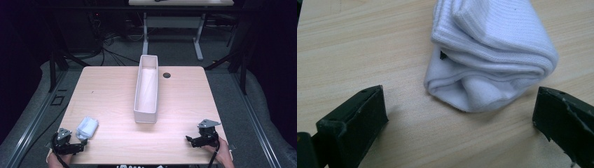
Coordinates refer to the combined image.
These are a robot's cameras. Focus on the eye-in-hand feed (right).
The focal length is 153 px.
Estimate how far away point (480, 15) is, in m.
0.076
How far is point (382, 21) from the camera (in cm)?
13.6
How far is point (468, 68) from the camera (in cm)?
8.7
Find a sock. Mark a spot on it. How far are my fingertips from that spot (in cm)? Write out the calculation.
Where the fingertips would meet: at (458, 94), depth ≈ 11.4 cm
Sock: at (491, 52), depth ≈ 8.0 cm
Forward = object depth − fingertip depth = 8.0 − 11.4 = -3.4 cm
Right of the fingertips ≈ 1.4 cm
Down from the fingertips ≈ -2.4 cm
Straight-line distance = √(forward² + right² + down²) = √((-3.4)² + 1.4² + (-2.4)²) = 4.4 cm
